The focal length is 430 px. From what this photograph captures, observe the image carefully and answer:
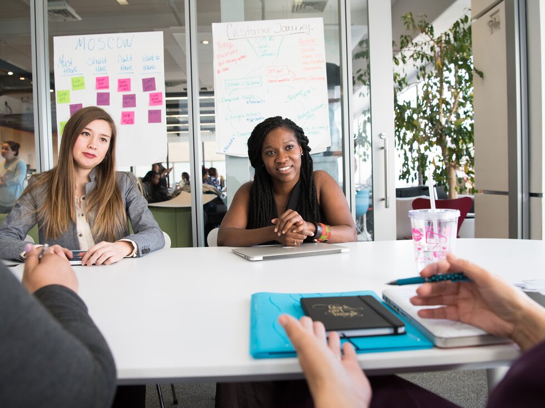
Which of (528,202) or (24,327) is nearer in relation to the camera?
(24,327)

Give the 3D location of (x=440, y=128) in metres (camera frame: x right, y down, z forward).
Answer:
(1.97, -0.89, 4.97)

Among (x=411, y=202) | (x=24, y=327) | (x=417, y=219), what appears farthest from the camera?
(x=411, y=202)

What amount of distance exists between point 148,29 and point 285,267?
267cm

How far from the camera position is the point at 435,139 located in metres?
5.10

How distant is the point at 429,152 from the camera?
16.8 ft

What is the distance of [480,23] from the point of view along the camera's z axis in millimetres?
3774

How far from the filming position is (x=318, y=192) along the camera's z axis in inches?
82.1

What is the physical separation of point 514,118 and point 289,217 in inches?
99.8

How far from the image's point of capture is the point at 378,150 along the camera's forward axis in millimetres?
3121

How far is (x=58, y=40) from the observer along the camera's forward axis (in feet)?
10.8

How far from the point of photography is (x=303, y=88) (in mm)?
3126

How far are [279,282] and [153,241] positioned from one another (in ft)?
2.43

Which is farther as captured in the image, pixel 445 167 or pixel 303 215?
pixel 445 167

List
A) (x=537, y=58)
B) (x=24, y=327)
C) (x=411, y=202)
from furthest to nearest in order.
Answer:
(x=411, y=202)
(x=537, y=58)
(x=24, y=327)

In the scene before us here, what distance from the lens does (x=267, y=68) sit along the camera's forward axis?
312 cm

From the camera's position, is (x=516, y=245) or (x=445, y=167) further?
(x=445, y=167)

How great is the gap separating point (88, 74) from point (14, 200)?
3.76 feet

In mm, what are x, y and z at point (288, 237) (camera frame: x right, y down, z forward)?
(58, 120, 1525)

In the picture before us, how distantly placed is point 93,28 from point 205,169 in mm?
1363

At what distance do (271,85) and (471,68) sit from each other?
2.71 metres

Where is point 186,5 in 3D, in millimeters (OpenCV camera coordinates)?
(-635, -1468, 3180)

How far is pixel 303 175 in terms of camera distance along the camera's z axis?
85.8 inches
